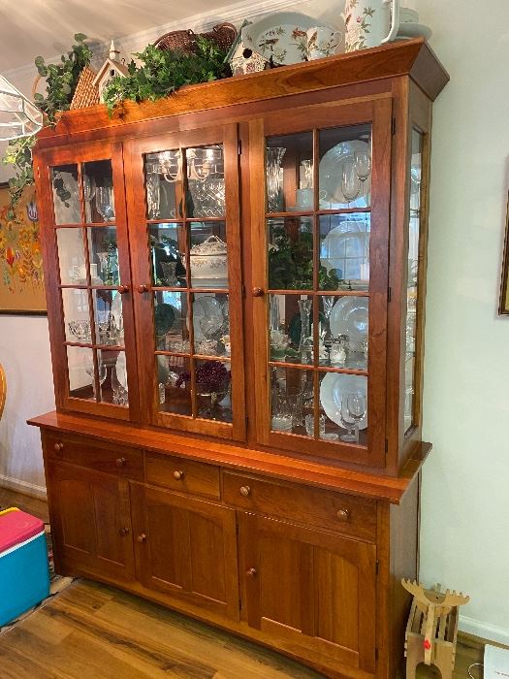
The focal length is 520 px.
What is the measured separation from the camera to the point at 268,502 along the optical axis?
6.14 ft

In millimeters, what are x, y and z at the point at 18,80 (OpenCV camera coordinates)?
(-1244, -1370, 2766)

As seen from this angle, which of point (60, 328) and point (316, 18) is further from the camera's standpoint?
point (60, 328)

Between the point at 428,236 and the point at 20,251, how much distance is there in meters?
2.24

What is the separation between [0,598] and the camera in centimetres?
222

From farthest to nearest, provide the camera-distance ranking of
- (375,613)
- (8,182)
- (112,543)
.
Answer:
(8,182), (112,543), (375,613)

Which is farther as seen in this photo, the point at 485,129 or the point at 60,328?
the point at 60,328

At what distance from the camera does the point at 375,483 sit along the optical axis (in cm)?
168

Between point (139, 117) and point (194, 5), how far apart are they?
549mm

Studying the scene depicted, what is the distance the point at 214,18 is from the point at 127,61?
1.60 feet

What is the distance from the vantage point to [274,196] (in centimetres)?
178

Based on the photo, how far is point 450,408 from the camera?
78.0 inches

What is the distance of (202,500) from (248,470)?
0.29m

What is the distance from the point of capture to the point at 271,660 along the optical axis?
6.60 ft

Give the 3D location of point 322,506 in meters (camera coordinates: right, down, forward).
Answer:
(0.23, 0.56, 1.76)

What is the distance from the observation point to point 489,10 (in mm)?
1705

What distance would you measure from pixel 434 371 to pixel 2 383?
211cm

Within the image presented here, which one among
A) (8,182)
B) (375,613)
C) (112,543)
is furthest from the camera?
(8,182)

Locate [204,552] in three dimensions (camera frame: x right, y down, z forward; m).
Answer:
(-0.20, 0.84, 2.06)

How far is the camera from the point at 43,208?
227cm

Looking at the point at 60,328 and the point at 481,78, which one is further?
the point at 60,328

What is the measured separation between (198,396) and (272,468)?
0.43 meters

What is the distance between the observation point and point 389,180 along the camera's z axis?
1555 mm
